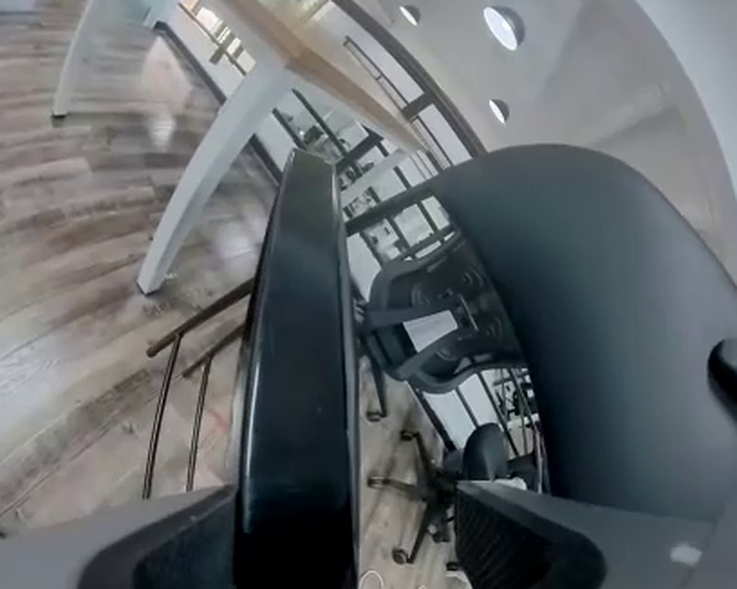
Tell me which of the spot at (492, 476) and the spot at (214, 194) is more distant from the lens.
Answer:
the spot at (214, 194)
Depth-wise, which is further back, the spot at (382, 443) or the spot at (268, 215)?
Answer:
the spot at (268, 215)
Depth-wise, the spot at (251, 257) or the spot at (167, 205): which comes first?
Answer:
the spot at (167, 205)
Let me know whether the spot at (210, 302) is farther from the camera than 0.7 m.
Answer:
yes
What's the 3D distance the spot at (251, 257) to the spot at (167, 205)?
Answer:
approx. 0.398 m
